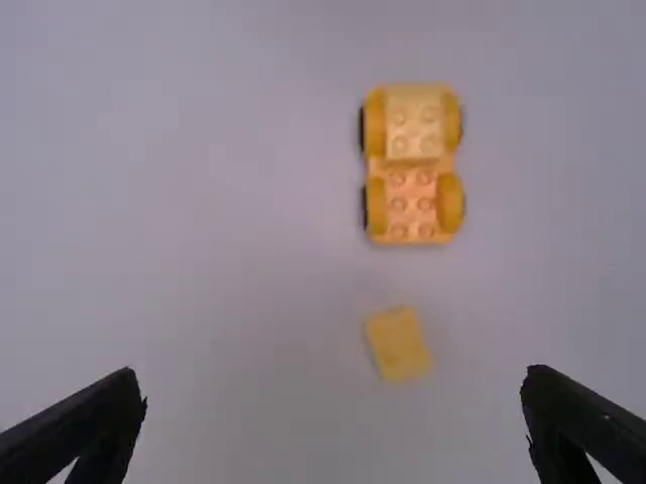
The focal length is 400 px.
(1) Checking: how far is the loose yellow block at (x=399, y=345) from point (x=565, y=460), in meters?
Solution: 0.163 m.
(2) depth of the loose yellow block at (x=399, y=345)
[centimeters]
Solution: 24.2 cm.
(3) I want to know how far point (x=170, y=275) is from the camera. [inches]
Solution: 10.5 in.
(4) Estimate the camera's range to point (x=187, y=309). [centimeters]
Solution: 26.7 cm.
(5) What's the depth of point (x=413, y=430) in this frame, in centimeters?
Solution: 26.0 cm.
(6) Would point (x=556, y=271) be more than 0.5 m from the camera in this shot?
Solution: Nope.
